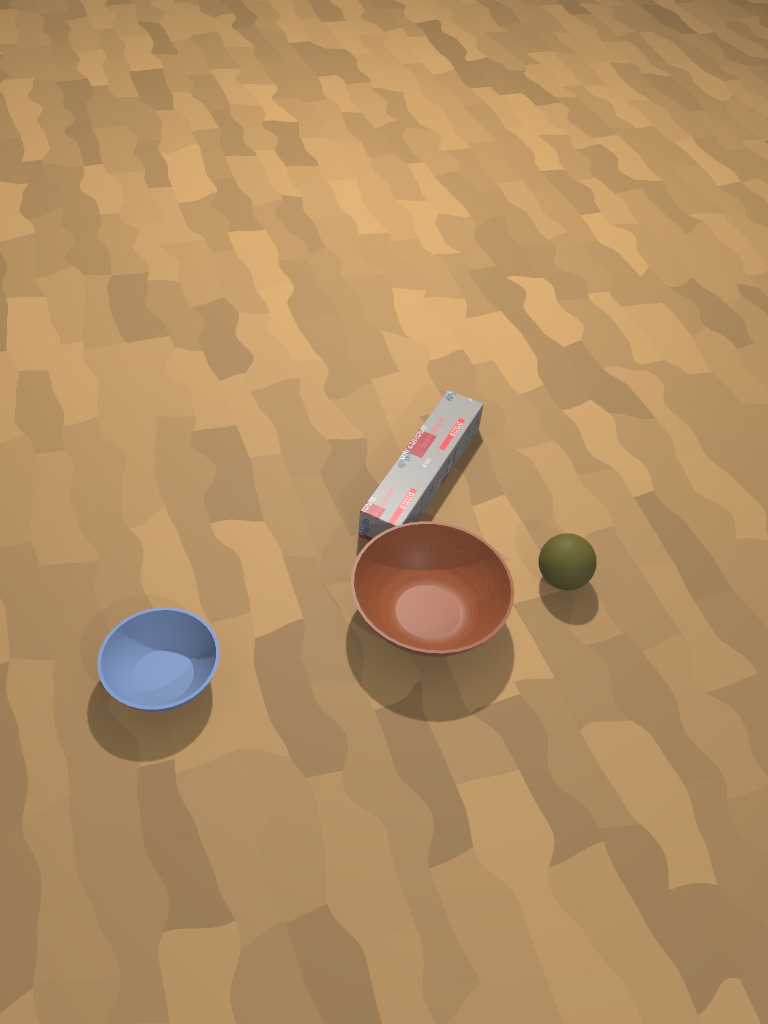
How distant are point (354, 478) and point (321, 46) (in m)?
1.112

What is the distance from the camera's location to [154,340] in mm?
1154

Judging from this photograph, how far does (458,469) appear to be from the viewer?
104.1 cm

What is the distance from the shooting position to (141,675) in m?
0.838

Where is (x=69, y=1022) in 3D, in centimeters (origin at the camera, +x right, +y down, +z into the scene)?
(-22.1, 35.9, 65.7)

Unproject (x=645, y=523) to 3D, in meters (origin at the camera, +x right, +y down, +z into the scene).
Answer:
(0.282, 0.012, 1.006)

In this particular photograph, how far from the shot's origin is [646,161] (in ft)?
5.049

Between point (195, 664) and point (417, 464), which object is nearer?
point (195, 664)

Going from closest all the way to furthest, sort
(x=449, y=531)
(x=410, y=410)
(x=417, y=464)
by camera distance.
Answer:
(x=449, y=531), (x=417, y=464), (x=410, y=410)

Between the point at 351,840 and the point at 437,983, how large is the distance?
0.125 m

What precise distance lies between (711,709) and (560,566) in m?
0.189

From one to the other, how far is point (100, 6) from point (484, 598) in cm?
153.2

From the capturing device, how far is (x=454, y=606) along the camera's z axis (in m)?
0.912

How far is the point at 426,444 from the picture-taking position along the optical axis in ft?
3.300

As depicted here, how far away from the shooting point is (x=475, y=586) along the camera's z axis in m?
0.916

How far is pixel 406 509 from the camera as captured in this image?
3.091ft

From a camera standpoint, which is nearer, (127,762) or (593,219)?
(127,762)
